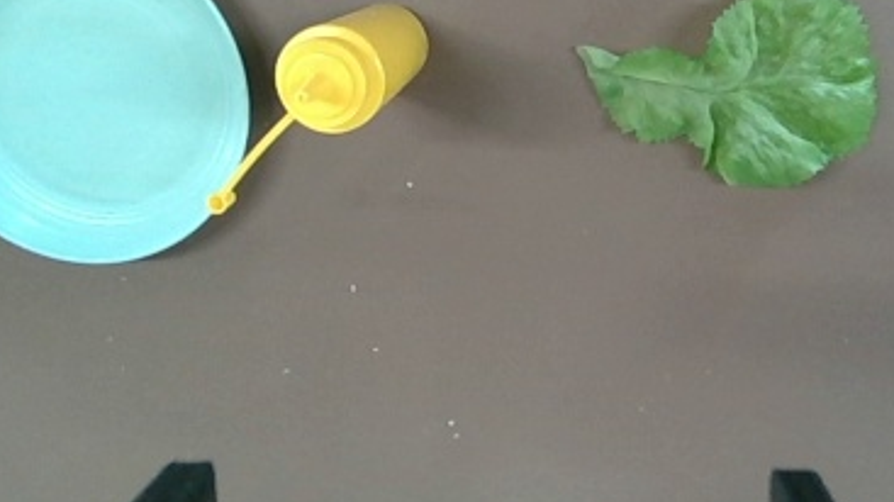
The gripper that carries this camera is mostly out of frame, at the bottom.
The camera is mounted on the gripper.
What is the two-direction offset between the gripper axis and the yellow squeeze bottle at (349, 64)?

left: 7.7 cm, then up: 6.7 cm

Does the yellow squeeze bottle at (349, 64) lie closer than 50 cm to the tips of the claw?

yes

